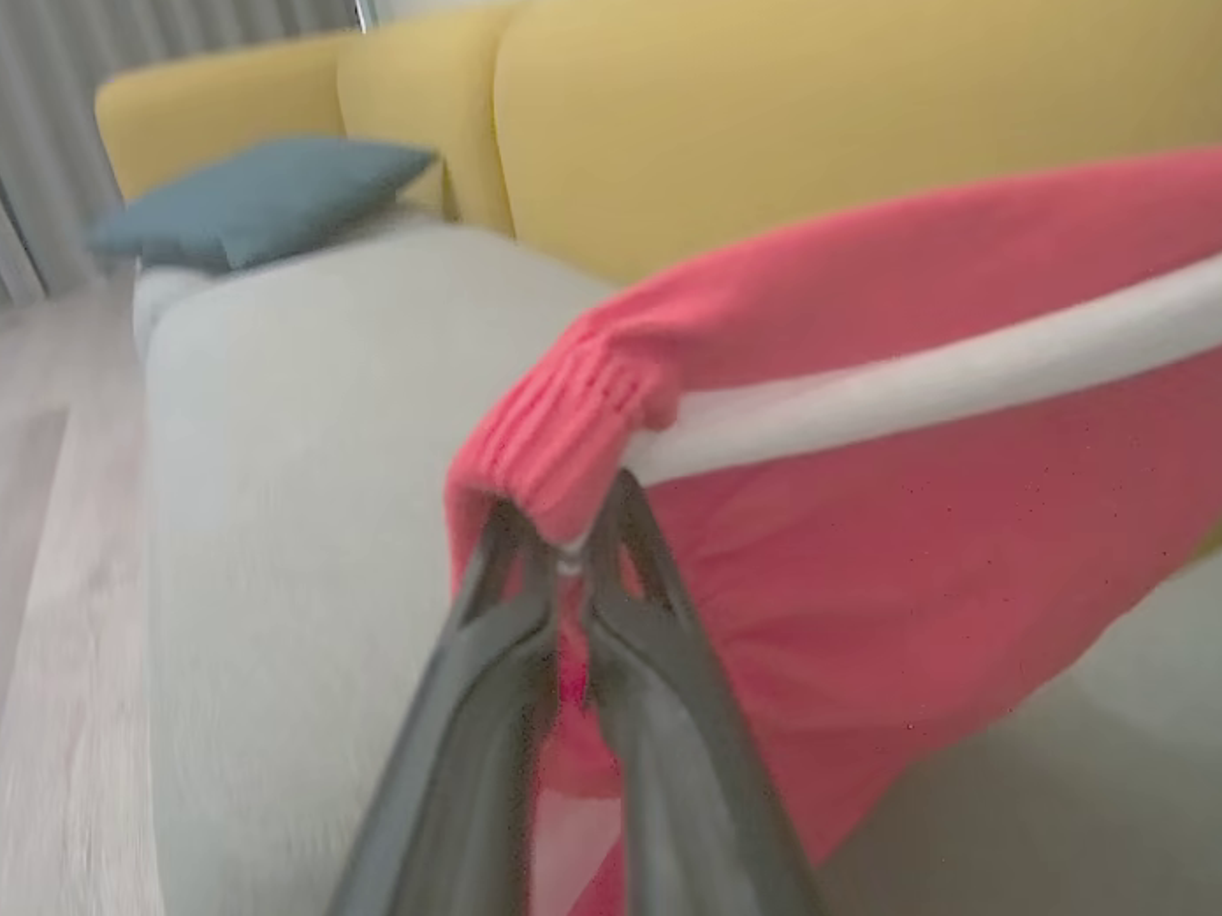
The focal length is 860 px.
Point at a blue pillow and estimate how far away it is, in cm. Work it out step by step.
Position in the image: (255, 208)
Endpoints: (99, 254), (429, 151)
Size in the image = √((429 - 99)² + (254 - 151)²) = 346 px
Real size ≈ 61.3 cm
Depth = focal length × real size / size in the image = 860 × 61.3 / 346 = 152.4 cm
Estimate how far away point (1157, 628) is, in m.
0.377
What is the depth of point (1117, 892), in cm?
26.5
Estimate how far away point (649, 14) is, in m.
0.939
